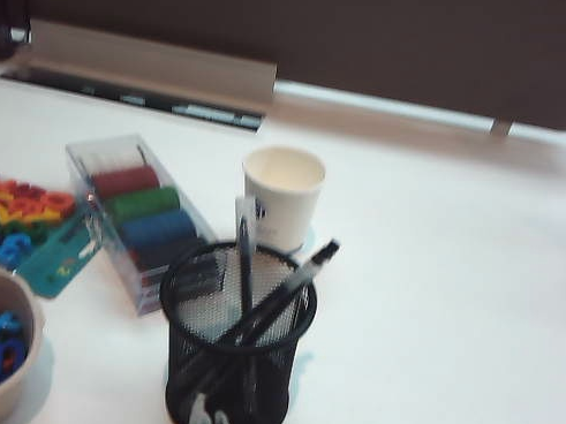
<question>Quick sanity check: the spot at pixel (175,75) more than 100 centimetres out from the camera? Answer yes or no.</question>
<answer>no</answer>
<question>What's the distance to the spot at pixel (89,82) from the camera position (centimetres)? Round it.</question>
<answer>74</answer>
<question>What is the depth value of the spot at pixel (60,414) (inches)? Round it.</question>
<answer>13</answer>
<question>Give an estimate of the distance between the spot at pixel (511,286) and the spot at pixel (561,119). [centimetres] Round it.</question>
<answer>34</answer>
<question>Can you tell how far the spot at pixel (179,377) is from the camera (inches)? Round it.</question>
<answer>12</answer>
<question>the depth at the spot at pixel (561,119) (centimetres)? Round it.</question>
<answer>72</answer>
